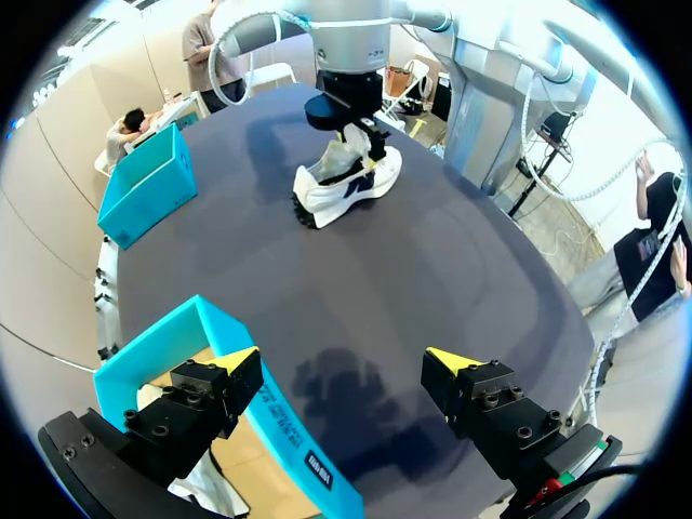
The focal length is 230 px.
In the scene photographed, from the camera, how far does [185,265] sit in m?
0.419

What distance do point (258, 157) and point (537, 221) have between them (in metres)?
2.201

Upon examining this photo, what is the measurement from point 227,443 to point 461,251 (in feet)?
1.868

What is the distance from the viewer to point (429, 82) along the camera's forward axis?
6.821ft

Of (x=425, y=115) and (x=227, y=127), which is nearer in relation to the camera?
(x=227, y=127)

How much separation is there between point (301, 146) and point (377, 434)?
70.9cm

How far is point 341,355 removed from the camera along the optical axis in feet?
1.118

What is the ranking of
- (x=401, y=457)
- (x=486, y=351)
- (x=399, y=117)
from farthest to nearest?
(x=399, y=117)
(x=486, y=351)
(x=401, y=457)

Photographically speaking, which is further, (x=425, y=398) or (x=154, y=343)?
(x=425, y=398)

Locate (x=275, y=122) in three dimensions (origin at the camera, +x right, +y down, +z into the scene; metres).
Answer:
(-0.250, -0.518, 0.691)

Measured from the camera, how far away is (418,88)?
216.8 cm

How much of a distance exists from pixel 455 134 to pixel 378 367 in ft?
3.016

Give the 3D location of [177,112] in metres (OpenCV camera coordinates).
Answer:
(-1.385, -1.269, 1.203)

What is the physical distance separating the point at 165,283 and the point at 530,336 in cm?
78.8

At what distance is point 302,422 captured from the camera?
288 millimetres

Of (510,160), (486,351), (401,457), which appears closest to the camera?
(401,457)

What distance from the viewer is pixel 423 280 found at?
15.70 inches

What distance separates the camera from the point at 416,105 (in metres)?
2.142

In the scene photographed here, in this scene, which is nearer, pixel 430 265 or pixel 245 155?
pixel 430 265

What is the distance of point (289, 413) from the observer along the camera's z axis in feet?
0.896

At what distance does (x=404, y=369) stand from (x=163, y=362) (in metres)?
0.411

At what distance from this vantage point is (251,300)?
0.384 metres

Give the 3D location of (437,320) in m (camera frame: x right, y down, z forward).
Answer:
(0.161, 0.096, 0.363)
